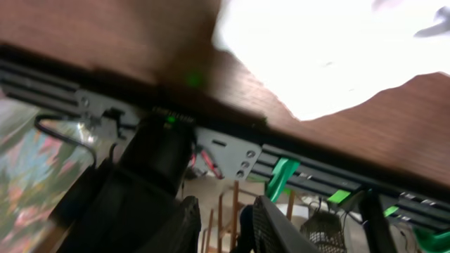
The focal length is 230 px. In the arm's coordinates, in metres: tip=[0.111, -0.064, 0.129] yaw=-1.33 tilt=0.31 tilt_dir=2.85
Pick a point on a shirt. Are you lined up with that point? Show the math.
Shirt: at (330, 56)
Where the gripper would land: (252, 60)
Gap right in the image ≈ 0.063 m
Gap up in the image ≈ 0.011 m
Image right, in the arm's axes = (cos(yaw), sin(yaw)) = (cos(-1.33), sin(-1.33)) = (0.238, -0.971)
Image up, in the arm's axes = (-sin(yaw), cos(yaw)) = (0.971, 0.238)
Move = gap right × image right + gap up × image up = 0.063 × (0.238, -0.971) + 0.011 × (0.971, 0.238) = (0.026, -0.059) m
Goal = tip + move = (0.111, -0.064) + (0.026, -0.059) = (0.137, -0.123) m
Length of the move = √(0.026² + (-0.059)²) = 0.064 m
Lined up (within 0.02 m)? 0.064 ≥ 0.02, so no
